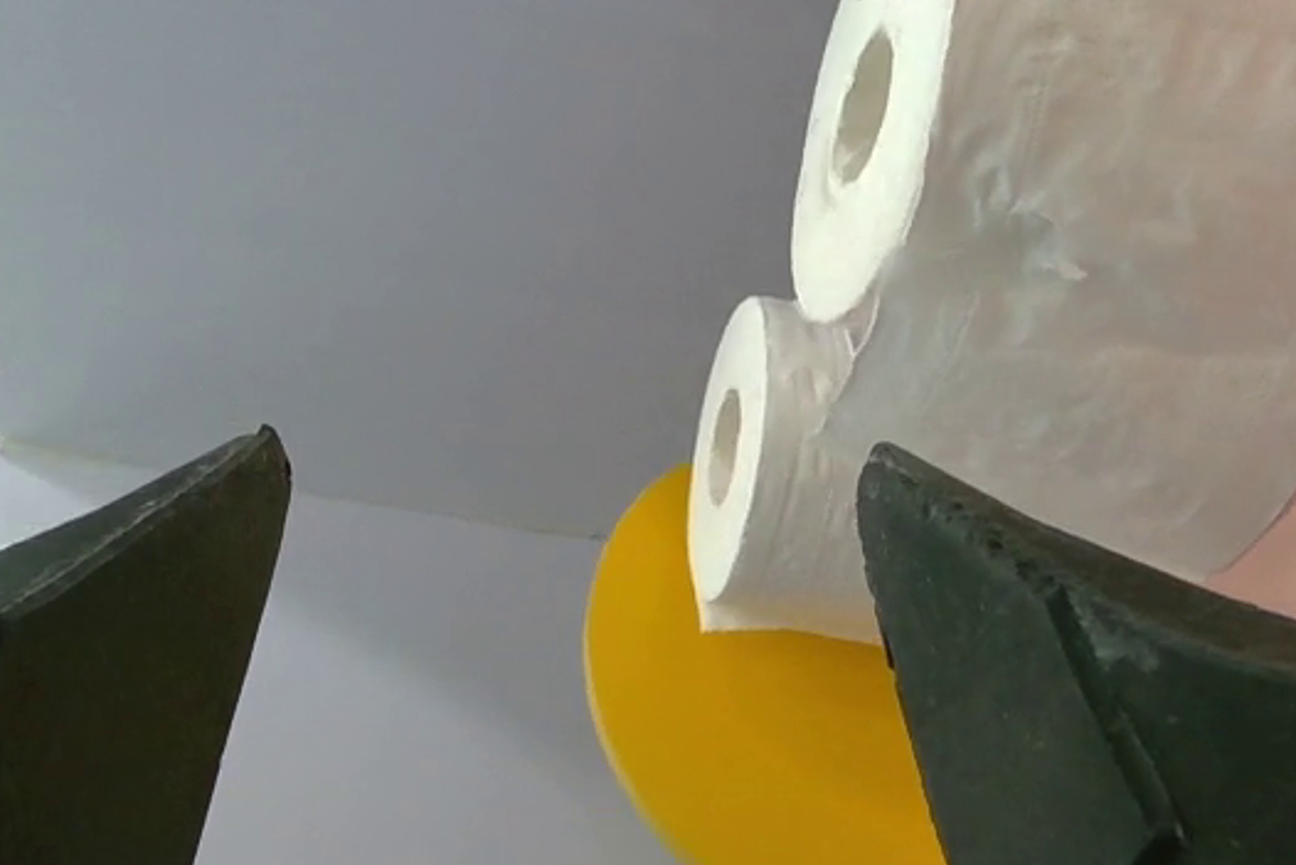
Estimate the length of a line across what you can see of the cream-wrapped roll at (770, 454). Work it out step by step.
Actual size ≈ 10.3 cm
Edges: (757, 298), (785, 627)
Apparent size = √((785 - 757)² + (627 - 298)²) = 330 px
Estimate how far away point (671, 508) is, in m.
0.38
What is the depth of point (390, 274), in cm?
56.6
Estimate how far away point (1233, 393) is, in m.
0.20
